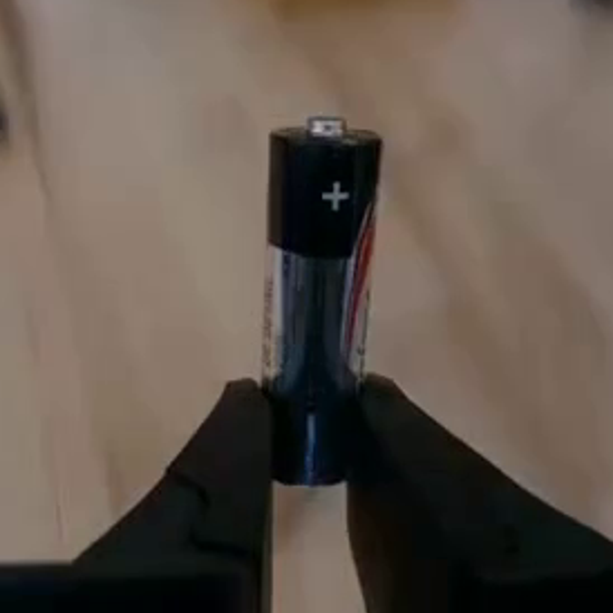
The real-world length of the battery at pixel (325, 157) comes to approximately 5 cm.
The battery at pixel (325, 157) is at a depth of 8 cm.
